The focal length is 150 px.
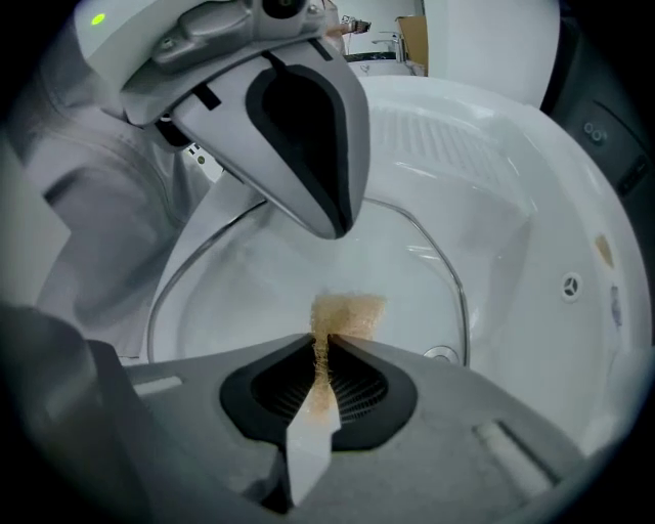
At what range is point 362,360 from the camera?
6.5 cm

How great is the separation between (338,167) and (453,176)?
0.154 meters

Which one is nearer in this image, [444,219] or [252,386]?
[252,386]

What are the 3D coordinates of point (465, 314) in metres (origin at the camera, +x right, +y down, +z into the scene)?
(0.189, 0.077, 0.159)

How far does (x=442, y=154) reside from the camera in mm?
141

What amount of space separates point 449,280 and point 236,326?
0.292 meters

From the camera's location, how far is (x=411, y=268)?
0.629 ft

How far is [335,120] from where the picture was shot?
0.200 ft

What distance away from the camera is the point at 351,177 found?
0.075m

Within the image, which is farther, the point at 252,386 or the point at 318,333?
the point at 318,333

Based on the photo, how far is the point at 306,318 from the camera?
187 mm

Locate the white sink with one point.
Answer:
(532, 206)

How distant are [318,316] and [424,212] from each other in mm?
169

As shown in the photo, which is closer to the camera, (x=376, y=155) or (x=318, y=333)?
(x=318, y=333)

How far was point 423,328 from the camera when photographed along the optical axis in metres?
0.172

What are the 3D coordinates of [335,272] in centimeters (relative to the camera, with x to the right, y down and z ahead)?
(1.4, 2.0, 20.3)

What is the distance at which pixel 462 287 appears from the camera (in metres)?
0.168

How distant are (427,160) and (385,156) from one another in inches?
1.96
